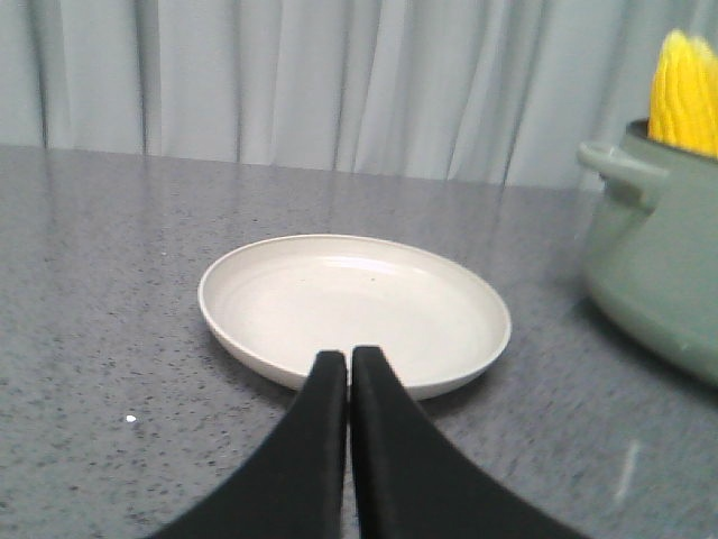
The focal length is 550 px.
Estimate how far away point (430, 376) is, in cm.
32.1
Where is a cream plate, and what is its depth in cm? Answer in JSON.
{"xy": [283, 300], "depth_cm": 38.2}
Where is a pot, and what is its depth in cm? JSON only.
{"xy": [652, 241], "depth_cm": 35.0}
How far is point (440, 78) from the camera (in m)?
0.736
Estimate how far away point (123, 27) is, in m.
0.671
